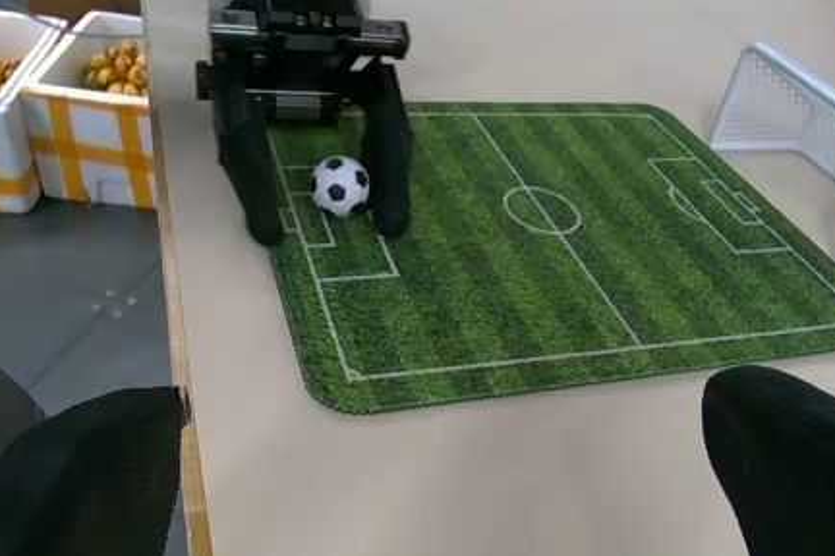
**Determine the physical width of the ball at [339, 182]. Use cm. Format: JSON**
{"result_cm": 2}

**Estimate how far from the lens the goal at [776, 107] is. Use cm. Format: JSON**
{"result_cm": 39}

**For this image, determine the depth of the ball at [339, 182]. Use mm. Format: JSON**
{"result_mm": 285}

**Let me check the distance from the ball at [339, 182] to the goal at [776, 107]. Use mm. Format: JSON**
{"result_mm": 247}

